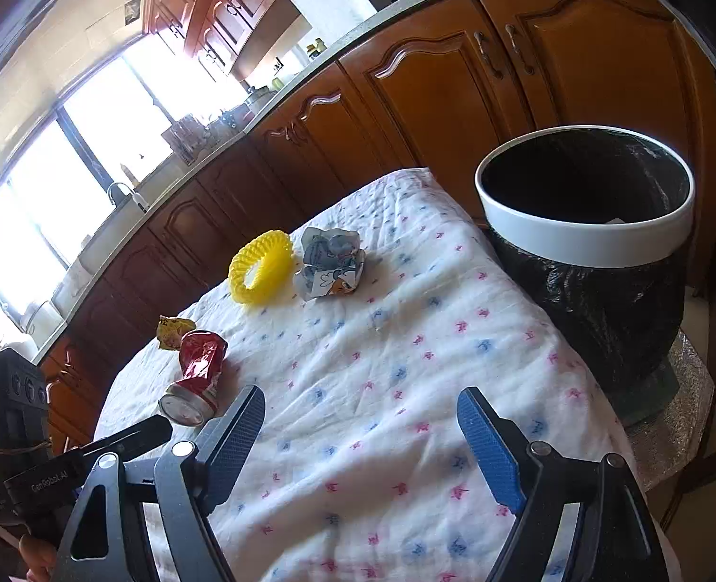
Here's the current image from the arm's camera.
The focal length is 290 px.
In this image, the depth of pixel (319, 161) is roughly 110.1 cm.
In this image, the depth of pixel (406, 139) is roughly 73.4 cm.
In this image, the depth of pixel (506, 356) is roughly 13.1 cm.
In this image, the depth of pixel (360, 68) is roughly 60.9 cm.
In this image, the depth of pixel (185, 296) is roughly 131.2 cm.
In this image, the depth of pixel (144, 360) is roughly 48.4 cm.
